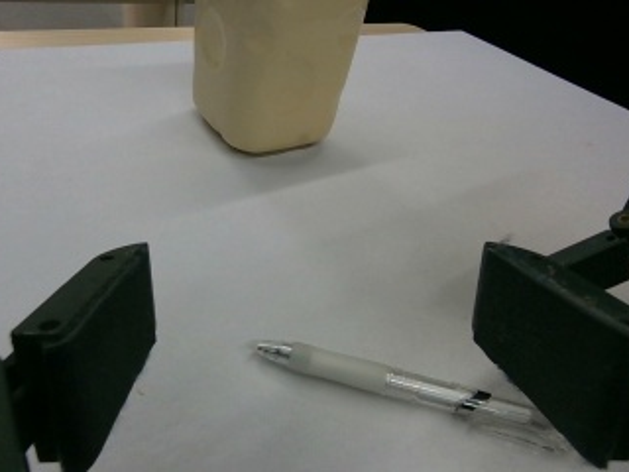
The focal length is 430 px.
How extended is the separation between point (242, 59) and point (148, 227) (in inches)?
4.14

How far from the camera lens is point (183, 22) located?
64.25 inches

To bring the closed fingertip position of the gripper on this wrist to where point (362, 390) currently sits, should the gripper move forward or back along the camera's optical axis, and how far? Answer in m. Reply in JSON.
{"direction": "forward", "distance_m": 0.060}

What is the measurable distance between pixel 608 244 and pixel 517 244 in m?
0.12

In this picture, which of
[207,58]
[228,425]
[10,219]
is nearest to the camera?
[228,425]

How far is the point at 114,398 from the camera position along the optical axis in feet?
0.25

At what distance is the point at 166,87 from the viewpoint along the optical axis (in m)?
0.33

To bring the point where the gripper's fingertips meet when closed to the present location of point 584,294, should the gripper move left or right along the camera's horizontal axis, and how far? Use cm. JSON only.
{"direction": "right", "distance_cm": 4.6}

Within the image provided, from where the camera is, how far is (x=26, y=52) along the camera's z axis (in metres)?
0.33

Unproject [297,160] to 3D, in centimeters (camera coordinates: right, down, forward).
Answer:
(-1.2, -5.2, 29.1)

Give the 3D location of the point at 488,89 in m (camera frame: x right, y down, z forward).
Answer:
(0.190, -0.161, 0.482)

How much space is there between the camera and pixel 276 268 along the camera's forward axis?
21.2 cm

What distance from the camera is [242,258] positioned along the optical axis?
212 mm

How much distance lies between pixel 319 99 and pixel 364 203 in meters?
0.07

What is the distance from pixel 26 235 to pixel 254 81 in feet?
0.47

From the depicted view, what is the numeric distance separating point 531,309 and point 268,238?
157 millimetres

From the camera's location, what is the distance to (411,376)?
6.88 inches

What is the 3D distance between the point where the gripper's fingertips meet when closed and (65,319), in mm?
64

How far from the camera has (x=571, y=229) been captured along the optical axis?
11.91 inches

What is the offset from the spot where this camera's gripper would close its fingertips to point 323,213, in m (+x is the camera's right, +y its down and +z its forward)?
(0.004, -0.021, 0.141)

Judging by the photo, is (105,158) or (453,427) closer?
(453,427)

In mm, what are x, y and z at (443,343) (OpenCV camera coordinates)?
(59, 50, 202)

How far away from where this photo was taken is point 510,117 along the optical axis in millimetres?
436

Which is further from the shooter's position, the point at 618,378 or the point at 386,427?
the point at 386,427

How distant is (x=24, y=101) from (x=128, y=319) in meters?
0.27

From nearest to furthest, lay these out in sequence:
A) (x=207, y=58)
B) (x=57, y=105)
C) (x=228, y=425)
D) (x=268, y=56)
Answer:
(x=228, y=425)
(x=268, y=56)
(x=207, y=58)
(x=57, y=105)

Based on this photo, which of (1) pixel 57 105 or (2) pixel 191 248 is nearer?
(2) pixel 191 248
